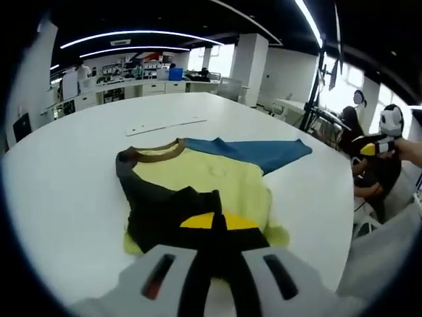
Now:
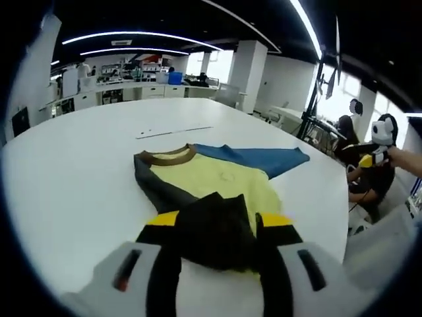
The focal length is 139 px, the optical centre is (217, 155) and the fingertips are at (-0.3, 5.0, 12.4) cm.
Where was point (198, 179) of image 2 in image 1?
[184, 176]
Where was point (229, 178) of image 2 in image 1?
[219, 174]
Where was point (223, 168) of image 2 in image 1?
[212, 163]
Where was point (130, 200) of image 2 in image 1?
[112, 199]
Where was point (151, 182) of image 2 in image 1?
[130, 180]
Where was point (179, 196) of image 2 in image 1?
[154, 195]
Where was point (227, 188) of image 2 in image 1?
[214, 185]
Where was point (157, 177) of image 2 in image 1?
[136, 175]
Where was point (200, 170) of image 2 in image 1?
[187, 166]
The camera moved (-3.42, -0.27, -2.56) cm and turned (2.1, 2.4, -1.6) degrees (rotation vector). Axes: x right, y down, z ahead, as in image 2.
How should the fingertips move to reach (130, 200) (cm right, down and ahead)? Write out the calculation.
Same point in image 1: (112, 199)
Lens distortion: too large to triangulate
Depth ≈ 18.7 cm
Right of the camera ≈ -14.1 cm
Down from the camera ≈ 7.4 cm
Offset = (right, down, depth) - fingertips = (-14.1, 7.4, 18.7) - (-0.3, 5.0, 12.4) = (-13.8, 2.4, 6.3) cm
Would closing now pinch that exact spot? no
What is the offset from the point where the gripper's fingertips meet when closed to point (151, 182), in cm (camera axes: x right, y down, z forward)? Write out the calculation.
Same point in image 1: (130, 180)
Lens distortion: too large to triangulate
Depth ≈ 19.9 cm
Right of the camera ≈ -10.3 cm
Down from the camera ≈ 4.3 cm
Offset = (right, down, depth) - fingertips = (-10.3, 4.3, 19.9) - (-0.3, 5.0, 12.4) = (-10.0, -0.7, 7.5) cm
Would closing now pinch that exact spot? no
